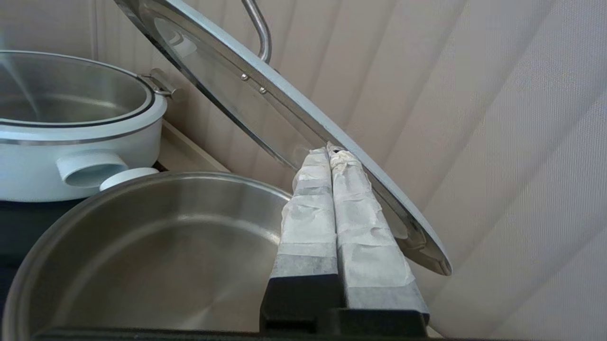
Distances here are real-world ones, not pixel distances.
Query: What distance separates the spot at pixel (162,310) from the spot at pixel (491,70)? Answer in a sentence.
Result: The segment joining the spot at pixel (162,310) and the spot at pixel (491,70) has a length of 456 millimeters.
Query: Measure the spot at pixel (588,228) to the spot at pixel (54,14), straight line. Answer in a sentence.
Result: The segment joining the spot at pixel (588,228) and the spot at pixel (54,14) has a length of 1117 millimeters.
Query: What's the z-distance of the spot at pixel (468,198) from the camera? Answer in a sentence.
Result: The camera sees the spot at pixel (468,198) at a depth of 375 millimeters.
Query: distance camera the spot at pixel (54,14)
Answer in a sentence.
Result: In camera coordinates, the spot at pixel (54,14) has a depth of 762 millimeters.
Query: how far apart the spot at pixel (472,17) and the spot at pixel (468,198)
Answer in a sentence.
Result: A string stretched from the spot at pixel (472,17) to the spot at pixel (468,198) would measure 206 millimeters.
Query: how far away is the spot at pixel (525,47) from the camera in this shot
Answer in a sentence.
Result: The camera sees the spot at pixel (525,47) at a depth of 306 millimeters.
Query: How far is the spot at pixel (491,70) from where the picture was taken? Answer in a sentence.
Result: The distance from the camera to the spot at pixel (491,70) comes out to 328 millimeters.
Query: Give me the depth of the spot at pixel (472,17). Answer in a sentence.
Result: The distance from the camera to the spot at pixel (472,17) is 327 millimeters.
